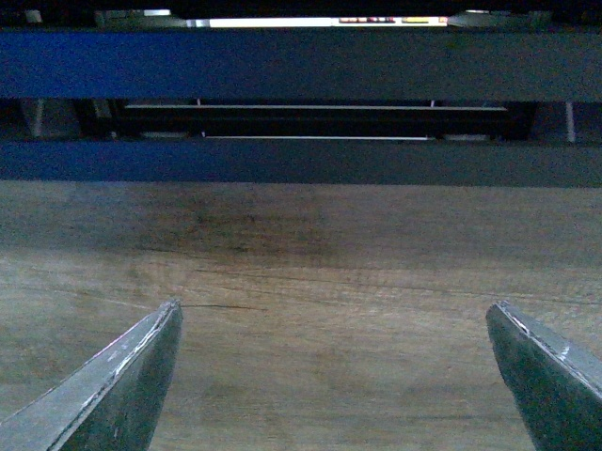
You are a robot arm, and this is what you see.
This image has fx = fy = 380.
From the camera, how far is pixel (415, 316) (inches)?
About 10.8 in.
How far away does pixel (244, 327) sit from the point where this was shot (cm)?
About 28.7 cm.
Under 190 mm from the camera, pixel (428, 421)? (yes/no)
No.
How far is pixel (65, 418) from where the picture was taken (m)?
About 0.061 m.
